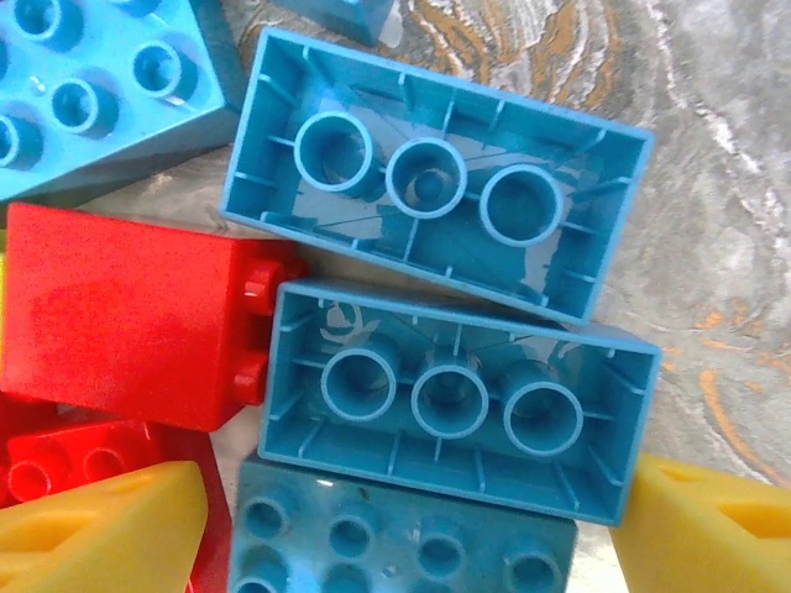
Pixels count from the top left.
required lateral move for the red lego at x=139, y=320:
Left.
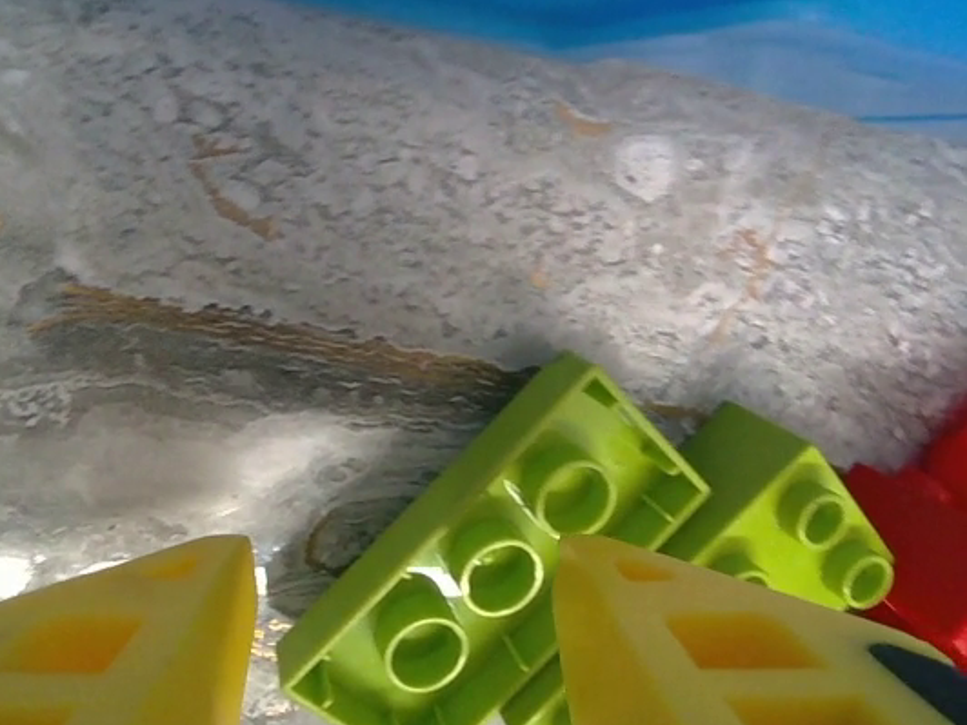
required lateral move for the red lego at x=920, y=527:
Right.
